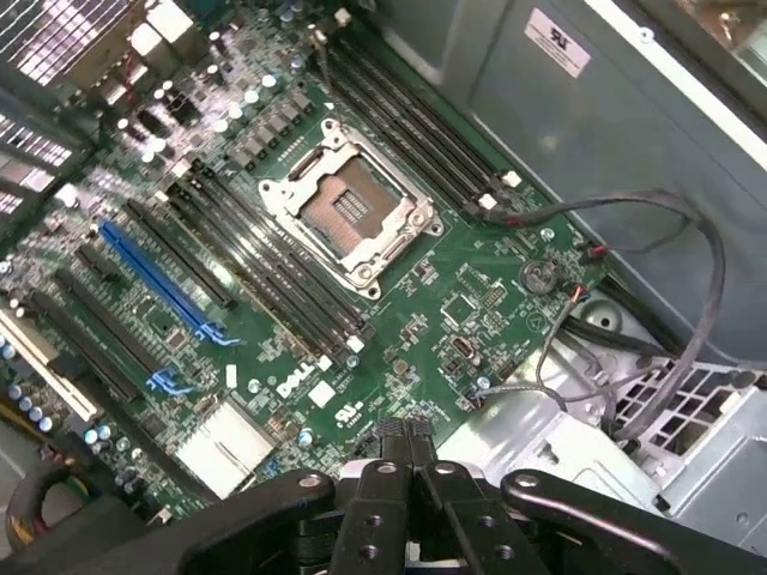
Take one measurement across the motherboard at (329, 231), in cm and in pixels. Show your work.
True size ≈ 31.1 cm
Edges: (108, 468), (449, 104)
Apparent size = √((449 − 108)² + (468 − 104)²) = 499 px
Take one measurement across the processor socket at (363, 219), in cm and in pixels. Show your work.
True size ≈ 8.4 cm
Edges: (301, 159), (398, 253)
Apparent size = √((398 − 301)² + (253 − 159)²) = 135 px
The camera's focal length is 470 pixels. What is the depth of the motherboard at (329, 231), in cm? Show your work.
Distance = focal length × true size / apparent size = 470 × 31.1 / 499 = 29.3 cm
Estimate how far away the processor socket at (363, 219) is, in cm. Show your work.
Distance = focal length × true size / apparent size = 470 × 8.4 / 135 = 29.2 cm
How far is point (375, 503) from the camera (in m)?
0.09
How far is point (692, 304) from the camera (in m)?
0.27
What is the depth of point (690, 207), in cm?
20.0
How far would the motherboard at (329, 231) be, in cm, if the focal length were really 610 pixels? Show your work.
Distance = focal length × true size / apparent size = 610 × 31.1 / 499 = 38.0 cm
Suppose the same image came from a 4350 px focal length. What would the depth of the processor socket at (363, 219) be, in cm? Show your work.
Distance = focal length × true size / apparent size = 4350 × 8.4 / 135 = 270.7 cm
